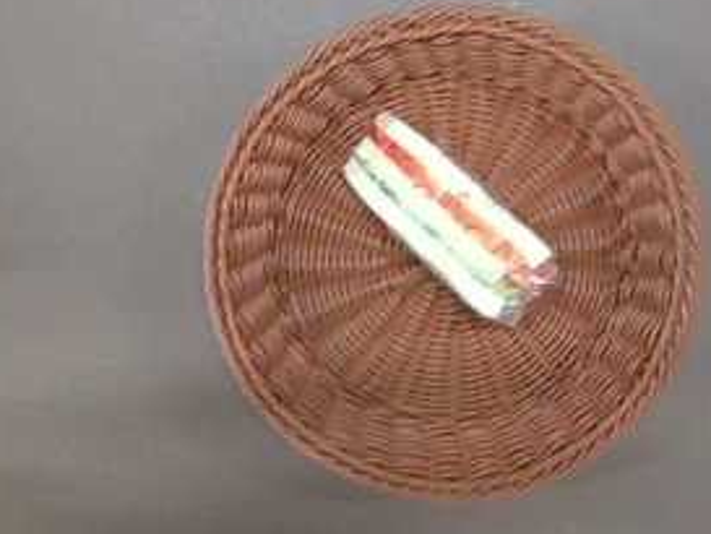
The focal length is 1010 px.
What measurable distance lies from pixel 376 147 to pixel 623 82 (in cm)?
14.5

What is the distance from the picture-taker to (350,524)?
0.675 m

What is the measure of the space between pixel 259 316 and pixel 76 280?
129mm

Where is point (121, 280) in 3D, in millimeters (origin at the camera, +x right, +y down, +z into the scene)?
(-151, 9, 661)

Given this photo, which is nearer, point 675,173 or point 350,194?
point 675,173

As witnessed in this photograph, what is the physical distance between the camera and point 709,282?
64.2cm

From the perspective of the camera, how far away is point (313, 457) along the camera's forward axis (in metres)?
0.614

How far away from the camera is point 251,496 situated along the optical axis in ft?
2.216

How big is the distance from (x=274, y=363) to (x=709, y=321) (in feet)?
0.922

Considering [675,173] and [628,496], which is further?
[628,496]

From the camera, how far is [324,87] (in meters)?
0.597

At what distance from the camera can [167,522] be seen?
0.680 m

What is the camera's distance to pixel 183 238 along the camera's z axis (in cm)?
65.5

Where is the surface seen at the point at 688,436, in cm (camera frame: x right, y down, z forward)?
(22.1, 11.2, 65.5)

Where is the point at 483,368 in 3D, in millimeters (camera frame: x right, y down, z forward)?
(82, 66, 645)

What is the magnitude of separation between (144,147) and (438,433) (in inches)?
10.27

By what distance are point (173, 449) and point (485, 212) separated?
0.914 feet

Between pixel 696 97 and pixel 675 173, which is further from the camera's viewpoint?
pixel 696 97

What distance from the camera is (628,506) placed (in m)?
0.663

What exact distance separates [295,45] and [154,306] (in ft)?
0.622

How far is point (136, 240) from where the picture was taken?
2.155ft
